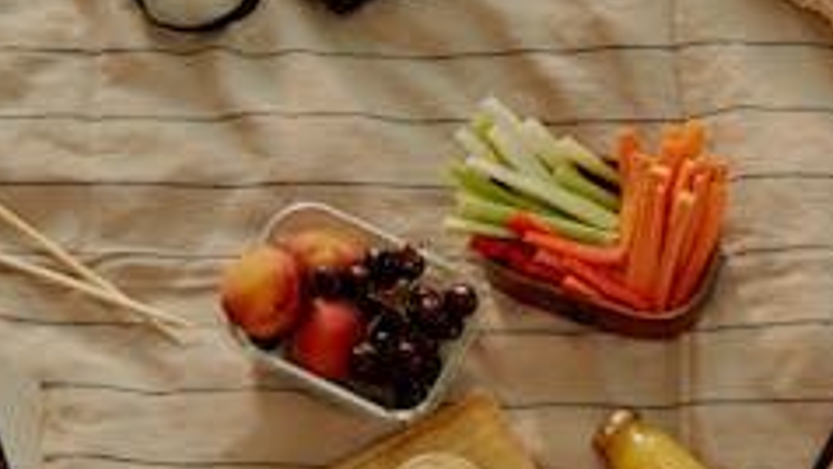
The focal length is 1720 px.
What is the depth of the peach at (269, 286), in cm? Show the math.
Edge pixels: (265, 243), (265, 342)
True span: about 6.8 cm
Span in pixels = 342 - 243 = 99 px
Depth = focal length * true span / span in pixels = 1720 * 6.8 / 99 = 118.1 cm
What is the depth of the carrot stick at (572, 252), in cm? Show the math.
Edge pixels: (523, 239), (622, 261)
True span: about 7.1 cm
Span in pixels = sqrt((622 - 523)^2 + (261 - 239)^2) = 101 px
Depth = focal length * true span / span in pixels = 1720 * 7.1 / 101 = 120.9 cm
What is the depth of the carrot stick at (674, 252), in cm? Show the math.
Edge pixels: (685, 189), (674, 314)
True span: about 8.7 cm
Span in pixels = sqrt((685 - 674)^2 + (314 - 189)^2) = 125 px
Depth = focal length * true span / span in pixels = 1720 * 8.7 / 125 = 119.7 cm
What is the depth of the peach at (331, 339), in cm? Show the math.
Edge pixels: (343, 300), (315, 375)
True span: about 5.6 cm
Span in pixels = sqrt((343 - 315)^2 + (375 - 300)^2) = 80 px
Depth = focal length * true span / span in pixels = 1720 * 5.6 / 80 = 120.4 cm
